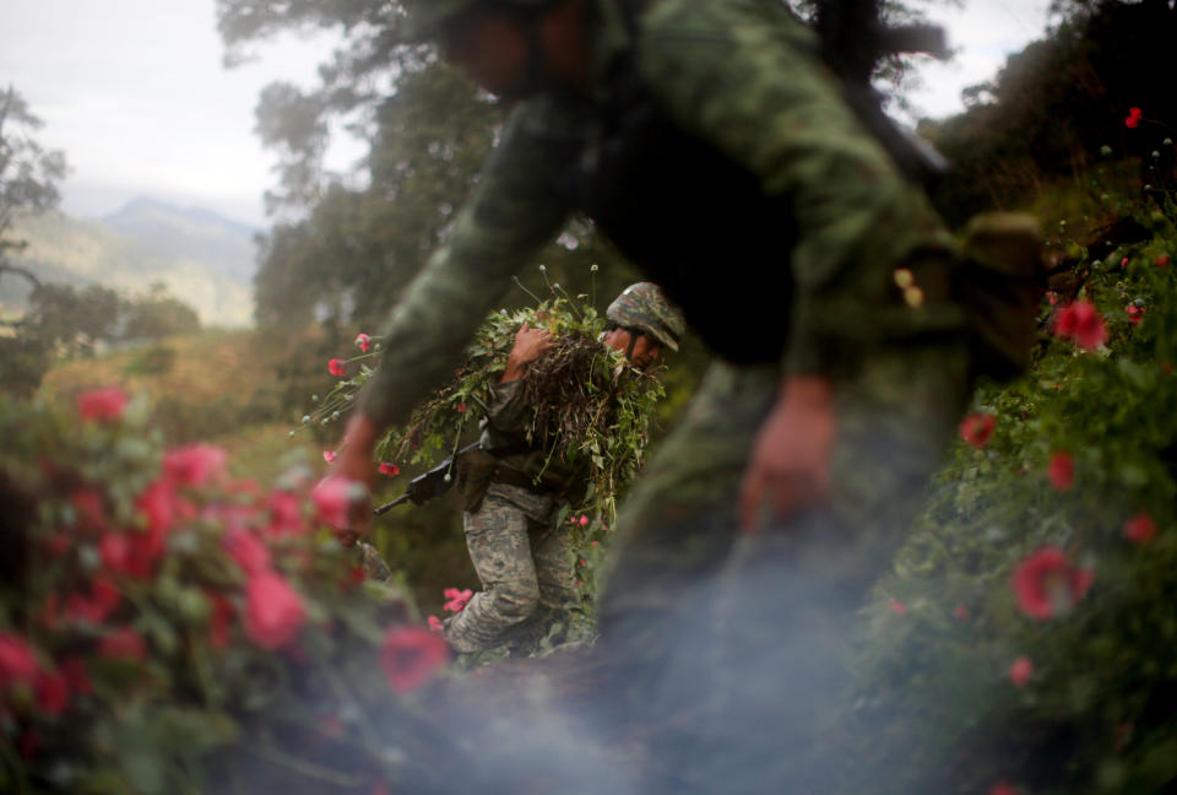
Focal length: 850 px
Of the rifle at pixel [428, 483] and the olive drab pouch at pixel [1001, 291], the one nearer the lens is the olive drab pouch.
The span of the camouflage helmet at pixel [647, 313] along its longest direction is 0.25 metres.
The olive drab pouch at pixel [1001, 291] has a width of 0.14 metres.
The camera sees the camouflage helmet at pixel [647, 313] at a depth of 2.87 metres.
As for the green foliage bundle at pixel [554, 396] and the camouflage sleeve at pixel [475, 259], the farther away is the green foliage bundle.
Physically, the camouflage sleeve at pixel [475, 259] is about 0.64 metres in length.
